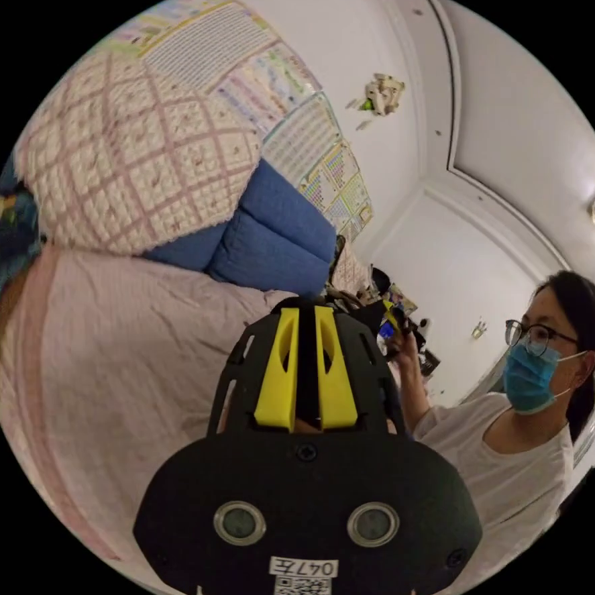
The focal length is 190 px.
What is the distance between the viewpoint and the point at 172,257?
941mm

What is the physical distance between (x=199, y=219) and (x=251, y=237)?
0.448 m

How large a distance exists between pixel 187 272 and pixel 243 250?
0.418 meters

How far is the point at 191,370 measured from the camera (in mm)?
613

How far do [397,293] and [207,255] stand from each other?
13.321ft

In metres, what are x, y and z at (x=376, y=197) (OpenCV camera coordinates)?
(1.567, -2.052, 3.340)

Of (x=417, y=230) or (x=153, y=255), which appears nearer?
(x=153, y=255)

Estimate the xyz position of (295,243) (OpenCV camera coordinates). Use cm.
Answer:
(-2.3, -51.1, 176.1)

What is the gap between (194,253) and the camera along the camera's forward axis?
1054 mm

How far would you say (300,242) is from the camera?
180.4 centimetres

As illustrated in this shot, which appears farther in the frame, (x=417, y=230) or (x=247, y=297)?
(x=417, y=230)

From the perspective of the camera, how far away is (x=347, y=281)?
3.164 m

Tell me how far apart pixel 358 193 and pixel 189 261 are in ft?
9.802

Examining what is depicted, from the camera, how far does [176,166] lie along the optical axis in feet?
2.278

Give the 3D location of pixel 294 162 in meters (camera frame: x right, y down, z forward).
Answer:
(-0.053, -1.535, 1.858)

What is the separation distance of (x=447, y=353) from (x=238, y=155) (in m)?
5.218

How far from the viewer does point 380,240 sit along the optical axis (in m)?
4.448

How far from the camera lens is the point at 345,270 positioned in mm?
2947

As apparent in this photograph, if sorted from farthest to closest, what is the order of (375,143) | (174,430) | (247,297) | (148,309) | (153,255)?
(375,143)
(247,297)
(153,255)
(148,309)
(174,430)

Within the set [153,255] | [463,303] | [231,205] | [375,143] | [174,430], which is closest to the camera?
[174,430]

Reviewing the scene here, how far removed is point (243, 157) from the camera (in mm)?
977

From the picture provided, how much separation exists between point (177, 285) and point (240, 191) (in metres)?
0.698

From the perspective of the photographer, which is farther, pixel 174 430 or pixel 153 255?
pixel 153 255
